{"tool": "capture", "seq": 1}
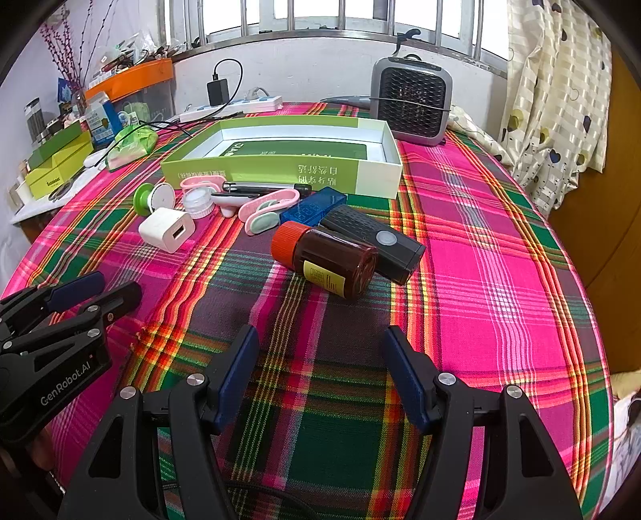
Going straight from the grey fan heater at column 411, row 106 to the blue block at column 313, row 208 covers 24.5 cm.
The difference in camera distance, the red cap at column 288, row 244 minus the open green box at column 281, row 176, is -7.0 cm.
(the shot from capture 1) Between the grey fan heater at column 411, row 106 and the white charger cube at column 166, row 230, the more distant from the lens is the grey fan heater.
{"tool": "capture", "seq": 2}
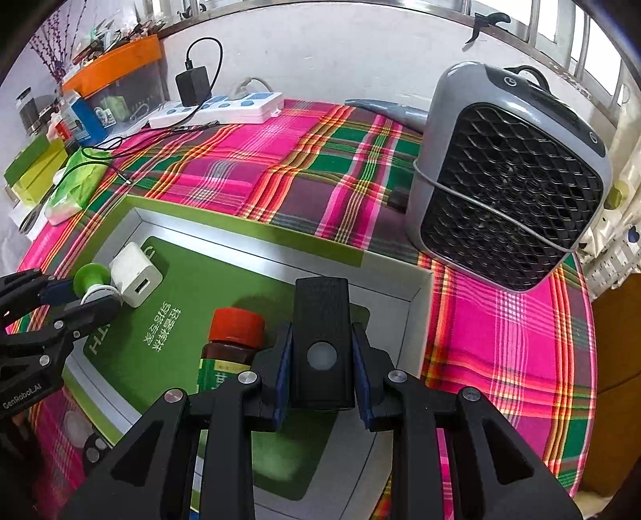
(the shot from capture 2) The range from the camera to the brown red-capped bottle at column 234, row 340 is 10.2 cm.
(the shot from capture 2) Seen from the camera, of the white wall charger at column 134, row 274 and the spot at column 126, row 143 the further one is the spot at column 126, row 143.
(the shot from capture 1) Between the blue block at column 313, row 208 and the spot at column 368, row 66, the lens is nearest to the blue block at column 313, row 208.
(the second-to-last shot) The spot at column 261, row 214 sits 16.8 cm from the camera.
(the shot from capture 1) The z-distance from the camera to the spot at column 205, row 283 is 14.6 cm.
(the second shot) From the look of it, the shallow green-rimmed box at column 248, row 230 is 13.8 cm from the camera.
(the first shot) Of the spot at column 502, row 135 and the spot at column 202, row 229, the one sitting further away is the spot at column 502, row 135.
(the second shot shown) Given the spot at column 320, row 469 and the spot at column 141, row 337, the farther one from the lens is the spot at column 141, row 337.
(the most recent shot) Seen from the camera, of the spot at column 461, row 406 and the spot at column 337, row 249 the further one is the spot at column 337, row 249.
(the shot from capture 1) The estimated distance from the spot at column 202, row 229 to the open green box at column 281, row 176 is 8.2 cm.
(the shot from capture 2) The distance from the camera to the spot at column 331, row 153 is 23.5 cm.
